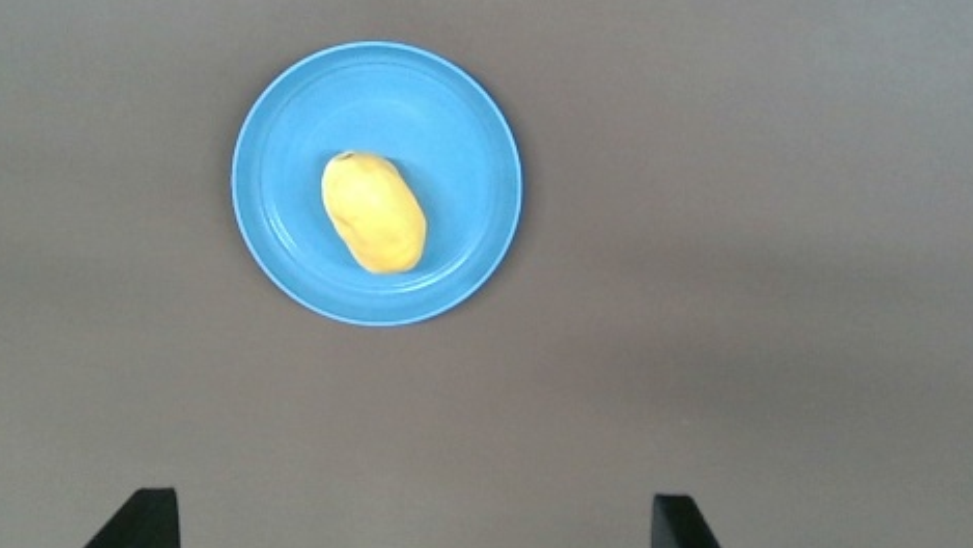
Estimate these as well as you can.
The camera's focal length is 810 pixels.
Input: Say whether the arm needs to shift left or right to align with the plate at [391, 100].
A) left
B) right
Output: A)
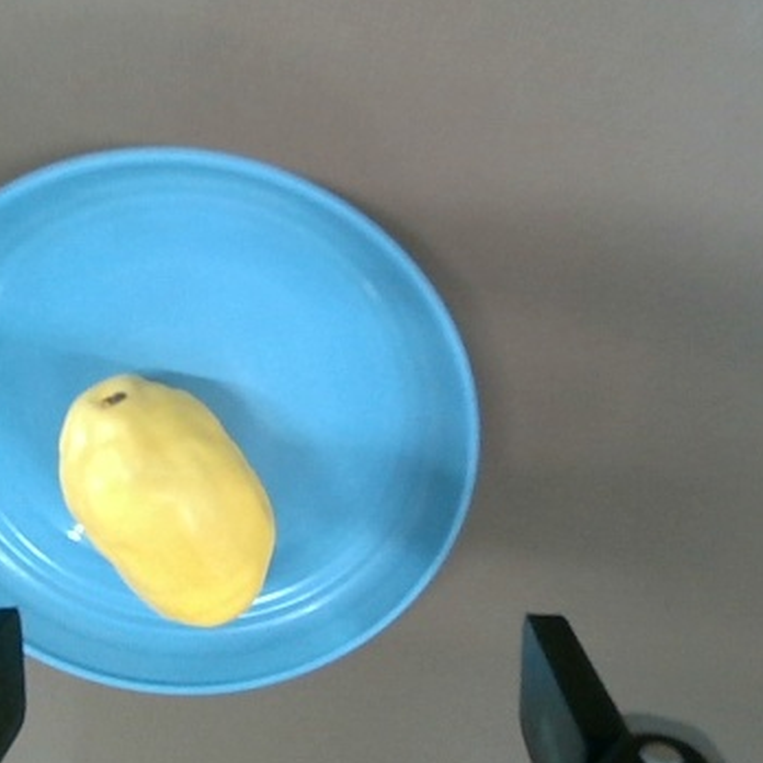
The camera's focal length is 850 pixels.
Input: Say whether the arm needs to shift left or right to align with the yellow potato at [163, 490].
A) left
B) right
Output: A)
